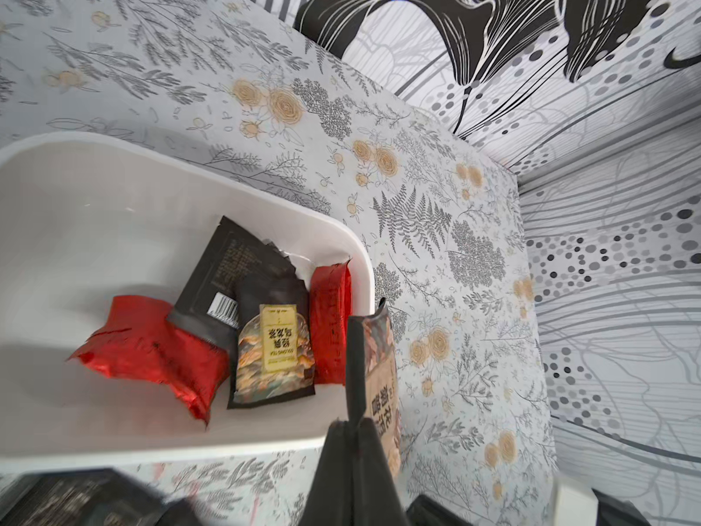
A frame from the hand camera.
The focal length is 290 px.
What's the distance from my viewpoint to the box at x=58, y=182? Answer in mm.
179
From the camera, how far is the spot at x=175, y=147? Answer in mm.
255
depth from camera for the spot at x=320, y=417
Answer in mm.
231
